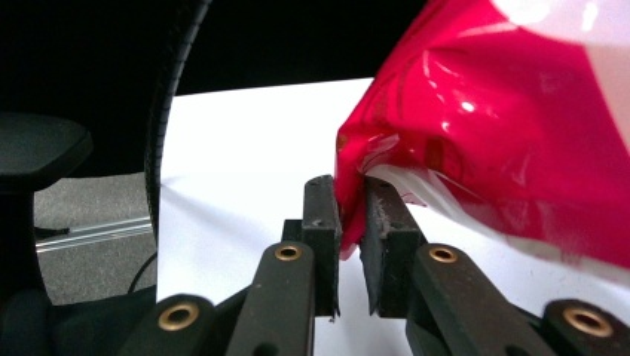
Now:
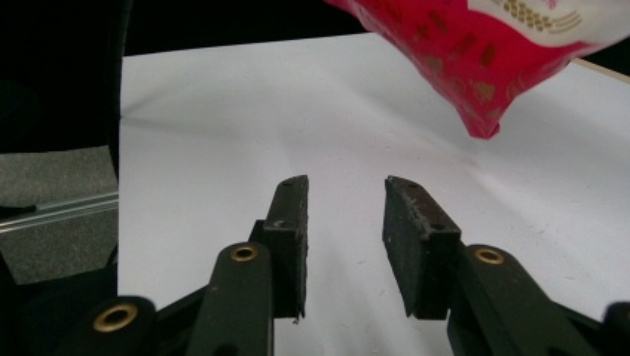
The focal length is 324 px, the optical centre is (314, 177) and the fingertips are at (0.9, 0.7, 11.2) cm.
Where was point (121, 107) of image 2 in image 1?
[163, 148]
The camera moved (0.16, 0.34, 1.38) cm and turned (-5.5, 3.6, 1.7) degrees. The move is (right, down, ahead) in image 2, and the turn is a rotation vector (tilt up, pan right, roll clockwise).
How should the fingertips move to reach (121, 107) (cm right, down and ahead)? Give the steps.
Same point in image 1: (163, 148)
Lens distortion: small, but the point shifts too little to triangulate reliably
Depth ~ 28.2 cm
Right of the camera ~ -17.0 cm
Down from the camera ~ -6.2 cm
Offset = (right, down, depth) - fingertips = (-17.0, -6.2, 28.2) - (0.9, 0.7, 11.2) = (-17.9, -6.9, 17.0) cm
Between the fingers? no
